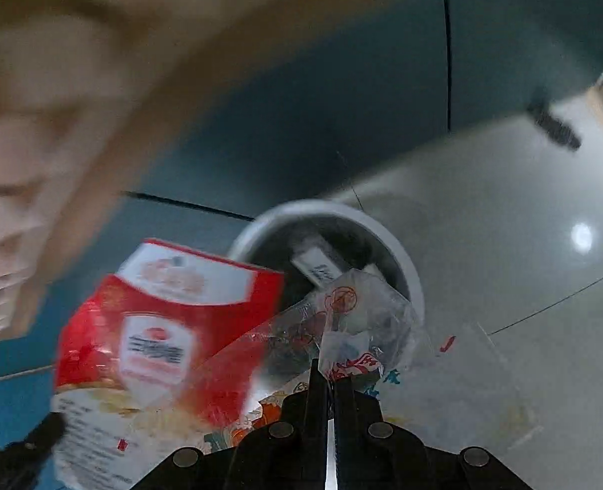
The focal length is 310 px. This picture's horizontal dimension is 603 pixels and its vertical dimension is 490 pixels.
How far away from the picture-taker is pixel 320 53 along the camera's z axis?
0.197 metres

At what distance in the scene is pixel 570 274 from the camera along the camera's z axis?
385 millimetres

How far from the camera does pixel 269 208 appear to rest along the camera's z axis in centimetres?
47.1

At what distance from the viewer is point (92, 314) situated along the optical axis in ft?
0.618

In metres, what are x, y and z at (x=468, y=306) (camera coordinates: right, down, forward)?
(0.285, 0.098, 0.464)

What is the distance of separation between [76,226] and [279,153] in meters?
0.214

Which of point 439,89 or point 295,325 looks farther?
point 439,89

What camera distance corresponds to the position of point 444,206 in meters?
0.491

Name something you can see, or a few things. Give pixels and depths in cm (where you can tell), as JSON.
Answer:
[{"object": "clear crinkled plastic bag", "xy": [362, 320]}, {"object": "bin", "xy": [382, 241], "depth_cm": 29.3}]

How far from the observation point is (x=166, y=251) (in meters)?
0.214

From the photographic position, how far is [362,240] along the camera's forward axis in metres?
0.351

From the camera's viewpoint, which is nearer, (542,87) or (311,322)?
(311,322)

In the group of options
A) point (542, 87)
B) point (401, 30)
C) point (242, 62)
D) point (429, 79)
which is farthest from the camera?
point (542, 87)

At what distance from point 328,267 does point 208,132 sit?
23.9 centimetres

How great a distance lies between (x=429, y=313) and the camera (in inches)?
19.44

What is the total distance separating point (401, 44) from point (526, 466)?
0.723 metres

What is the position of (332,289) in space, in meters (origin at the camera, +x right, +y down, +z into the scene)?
(0.015, 0.021, 0.144)

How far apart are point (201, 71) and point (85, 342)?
0.197 meters
